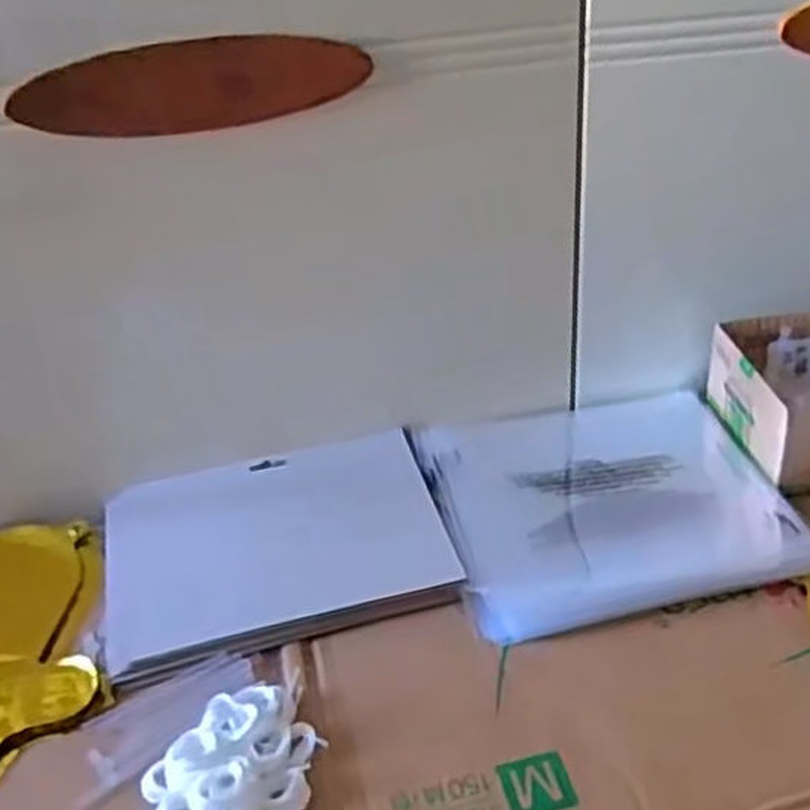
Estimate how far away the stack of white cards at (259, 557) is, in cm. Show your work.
Opposite edges: (98, 632), (450, 539)
Actual size ≈ 22.8 cm
Size in the image = √((450 − 98)² + (632 − 539)²) = 364 px
Focal length ≈ 980 px
Depth = focal length × actual size ÷ size in the image = 980 × 22.8 ÷ 364 = 61.4 cm
